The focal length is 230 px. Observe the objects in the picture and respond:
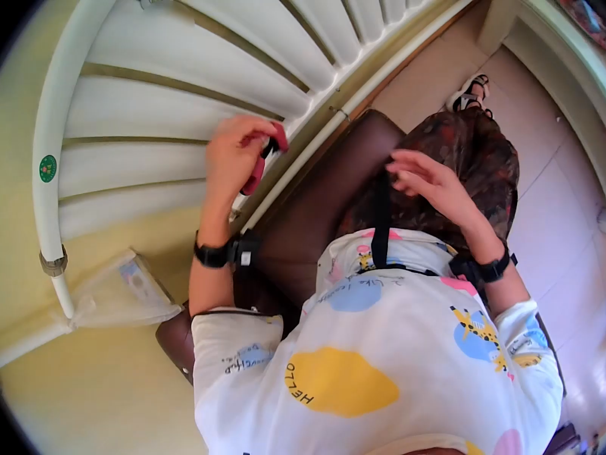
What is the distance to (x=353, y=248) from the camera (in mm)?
414

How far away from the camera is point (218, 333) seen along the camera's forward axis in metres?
0.27

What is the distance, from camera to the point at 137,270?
1.538 ft

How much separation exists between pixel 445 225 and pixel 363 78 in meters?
0.53

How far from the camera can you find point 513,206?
37.6 centimetres

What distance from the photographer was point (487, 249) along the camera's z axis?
0.24m

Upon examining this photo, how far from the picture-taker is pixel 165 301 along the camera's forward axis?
1.573 ft

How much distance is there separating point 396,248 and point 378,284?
12.8cm

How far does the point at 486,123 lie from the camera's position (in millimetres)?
466

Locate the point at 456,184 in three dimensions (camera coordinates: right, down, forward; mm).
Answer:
(199, -57, 254)

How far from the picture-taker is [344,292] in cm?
27.5

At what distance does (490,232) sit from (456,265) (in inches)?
3.03

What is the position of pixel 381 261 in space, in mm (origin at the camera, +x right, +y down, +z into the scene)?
(128, 56, 365)

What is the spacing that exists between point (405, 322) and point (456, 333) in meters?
0.06

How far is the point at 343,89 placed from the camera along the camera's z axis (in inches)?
24.87

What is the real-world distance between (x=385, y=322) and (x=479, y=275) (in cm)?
19.3

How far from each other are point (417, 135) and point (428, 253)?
23.1 centimetres

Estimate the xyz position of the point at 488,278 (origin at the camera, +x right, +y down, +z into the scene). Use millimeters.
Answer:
(270, 75, 256)
